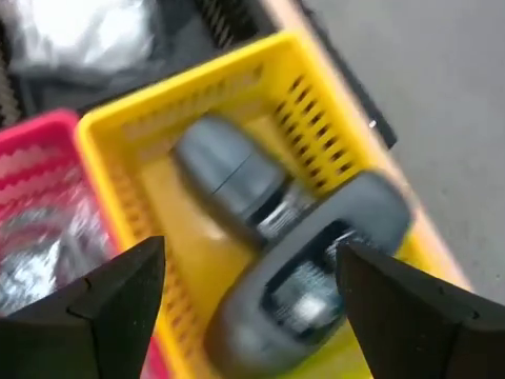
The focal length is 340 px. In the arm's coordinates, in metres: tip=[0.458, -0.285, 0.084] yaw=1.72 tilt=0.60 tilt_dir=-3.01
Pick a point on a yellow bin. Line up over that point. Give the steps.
Yellow bin: at (145, 179)
Going straight down, the gripper lands at: (237, 260)
Offset right in the picture ≈ -0.053 m
Offset up in the picture ≈ 0.045 m
Picture right, in the arm's axes = (cos(yaw), sin(yaw)) = (cos(1.72), sin(1.72)) = (-0.149, 0.989)
Picture up, in the arm's axes = (-sin(yaw), cos(yaw)) = (-0.989, -0.149)
Move = offset right × picture right + offset up × picture up = -0.053 × (-0.149, 0.989) + 0.045 × (-0.989, -0.149) = (-0.037, -0.059) m
Target = tip + move = (0.458, -0.285) + (-0.037, -0.059) = (0.421, -0.344) m
Length of the move = √((-0.037)² + (-0.059)²) = 0.070 m
Already lined up (within 0.02 m)? 0.070 ≥ 0.02, so no
